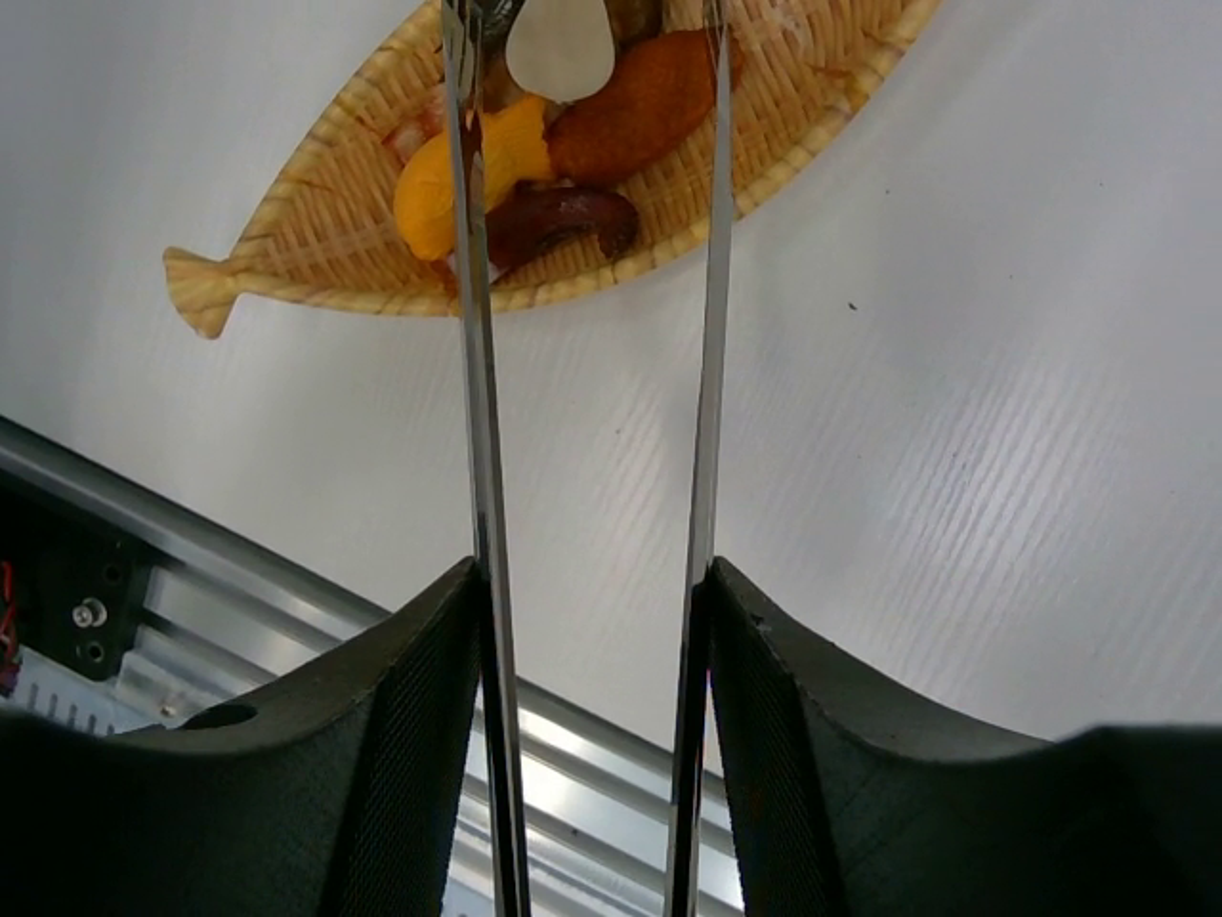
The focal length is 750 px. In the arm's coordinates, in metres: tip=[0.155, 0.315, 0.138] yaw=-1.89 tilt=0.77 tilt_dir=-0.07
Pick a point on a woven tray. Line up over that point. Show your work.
Woven tray: pixel (319, 243)
Going straight down, the gripper lands at: (677, 478)
Error right in the image ≈ -0.117 m
Error up in the image ≈ 0.081 m
Image right, in the arm's axes = (cos(yaw), sin(yaw)) = (cos(-1.89), sin(-1.89)) = (-0.314, -0.949)
Image up, in the arm's axes = (-sin(yaw), cos(yaw)) = (0.949, -0.314)
Move = error right * image right + error up * image up = -0.117 * (-0.314, -0.949) + 0.081 * (0.949, -0.314) = (0.114, 0.086) m
New position = tip + move = (0.155, 0.315) + (0.114, 0.086) = (0.269, 0.401) m
Length of the move = sqrt(0.114^2 + 0.086^2) = 0.143 m
Lined up already (within 0.02 m)? 0.143 >= 0.02, so no
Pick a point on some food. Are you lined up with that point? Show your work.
Food: pixel (562, 42)
Going straight down, the gripper lands at: (677, 478)
Error right in the image ≈ -0.029 m
Error up in the image ≈ 0.132 m
Image right, in the arm's axes = (cos(yaw), sin(yaw)) = (cos(-1.89), sin(-1.89)) = (-0.314, -0.949)
Image up, in the arm's axes = (-sin(yaw), cos(yaw)) = (0.949, -0.314)
Move = error right * image right + error up * image up = -0.029 * (-0.314, -0.949) + 0.132 * (0.949, -0.314) = (0.134, -0.014) m
New position = tip + move = (0.155, 0.315) + (0.134, -0.014) = (0.289, 0.301) m
Length of the move = sqrt(0.134^2 + (-0.014)^2) = 0.135 m
Lined up (within 0.02 m)? 0.135 >= 0.02, so no
